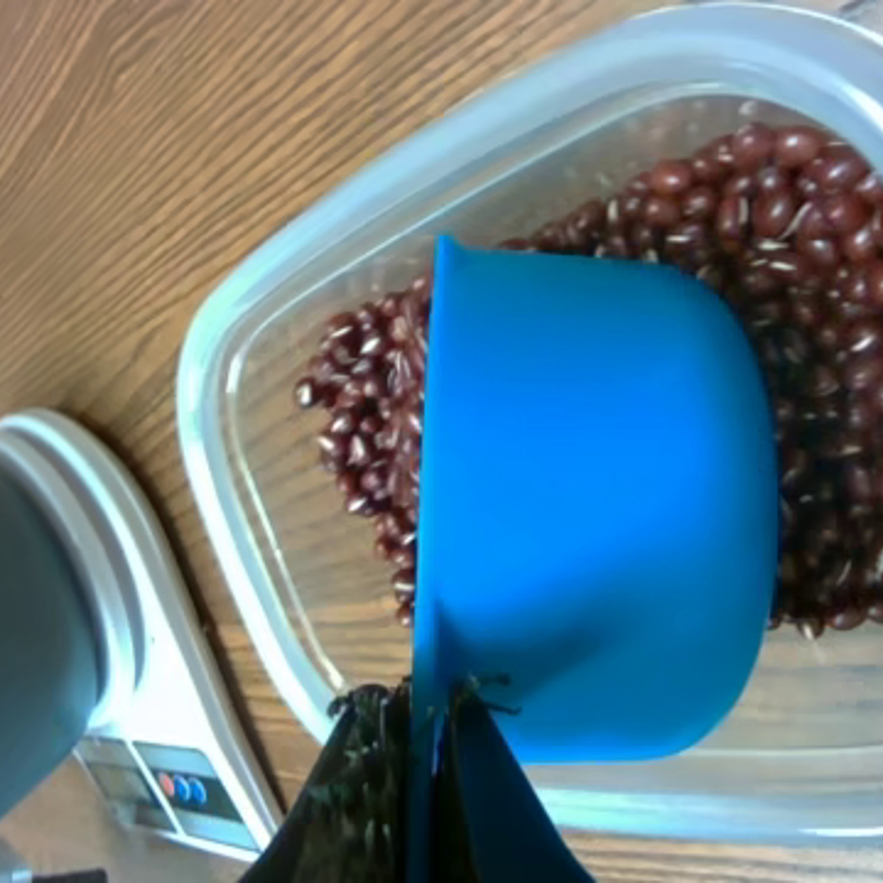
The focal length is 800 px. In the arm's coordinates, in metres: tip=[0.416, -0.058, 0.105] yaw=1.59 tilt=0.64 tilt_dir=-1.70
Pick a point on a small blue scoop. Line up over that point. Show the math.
Small blue scoop: at (599, 450)
Going straight down, the gripper lands at: (733, 460)
Gap right in the image ~ 0.005 m (as if seen from straight overhead; perspective puts the point's pixel left of the landing spot)
Gap up in the image ~ 0.028 m
Image right, in the arm's axes = (cos(yaw), sin(yaw)) = (cos(1.59), sin(1.59)) = (-0.019, 1.000)
Image up, in the arm's axes = (-sin(yaw), cos(yaw)) = (-1.000, -0.019)
Move = gap right * image right + gap up * image up = 0.005 * (-0.019, 1.000) + 0.028 * (-1.000, -0.019) = (-0.028, 0.004) m
Goal = tip + move = (0.416, -0.058) + (-0.028, 0.004) = (0.388, -0.054) m
Length of the move = sqrt((-0.028)**2 + 0.004**2) = 0.028 m
Lined up already (within 0.02 m)? 0.028 >= 0.02, so no
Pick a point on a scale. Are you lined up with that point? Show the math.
Scale: at (163, 751)
Going straight down, the gripper lands at: (733, 460)
Gap right in the image ~ -0.227 m
Gap up in the image ~ -0.189 m
Image right, in the arm's axes = (cos(yaw), sin(yaw)) = (cos(1.59), sin(1.59)) = (-0.019, 1.000)
Image up, in the arm's axes = (-sin(yaw), cos(yaw)) = (-1.000, -0.019)
Move = gap right * image right + gap up * image up = -0.227 * (-0.019, 1.000) + (-0.189) * (-1.000, -0.019) = (0.193, -0.223) m
Goal = tip + move = (0.416, -0.058) + (0.193, -0.223) = (0.609, -0.281) m
Length of the move = sqrt(0.193**2 + (-0.223)**2) = 0.295 m
Lined up (within 0.02 m)? 0.295 >= 0.02, so no
